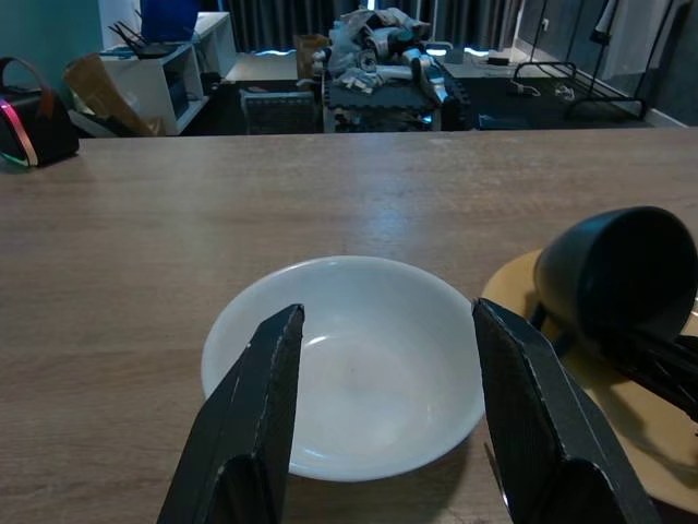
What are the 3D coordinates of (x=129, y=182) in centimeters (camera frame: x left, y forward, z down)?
(23.2, 46.0, -8.4)

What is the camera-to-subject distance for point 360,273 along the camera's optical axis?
28.0cm

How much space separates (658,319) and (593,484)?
0.826ft

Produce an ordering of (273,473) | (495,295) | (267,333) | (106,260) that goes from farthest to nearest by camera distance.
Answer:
(106,260)
(495,295)
(267,333)
(273,473)

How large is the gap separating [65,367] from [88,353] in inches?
0.54

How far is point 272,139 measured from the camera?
0.556 metres

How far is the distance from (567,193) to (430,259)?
0.646 ft

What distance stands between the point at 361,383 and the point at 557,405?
0.603ft

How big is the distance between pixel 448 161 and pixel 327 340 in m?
0.317

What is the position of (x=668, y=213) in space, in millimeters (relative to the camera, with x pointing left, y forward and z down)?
(-174, 248, -28)

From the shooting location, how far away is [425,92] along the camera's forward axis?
1582 mm

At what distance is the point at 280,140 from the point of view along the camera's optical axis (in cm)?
55.6

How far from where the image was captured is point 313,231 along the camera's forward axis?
1.273ft

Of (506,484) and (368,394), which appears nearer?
(506,484)

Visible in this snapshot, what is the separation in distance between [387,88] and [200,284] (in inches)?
57.75

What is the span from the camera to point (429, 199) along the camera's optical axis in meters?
0.438

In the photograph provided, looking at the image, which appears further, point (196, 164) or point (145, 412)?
point (196, 164)

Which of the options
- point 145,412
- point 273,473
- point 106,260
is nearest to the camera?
point 273,473

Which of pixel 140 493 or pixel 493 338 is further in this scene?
pixel 140 493

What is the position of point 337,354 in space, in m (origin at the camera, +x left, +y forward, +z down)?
(0.010, 0.263, 0.053)

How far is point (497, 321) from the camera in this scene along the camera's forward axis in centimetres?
9.3

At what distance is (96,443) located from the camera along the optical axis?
0.223m

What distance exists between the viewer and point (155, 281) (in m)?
0.332
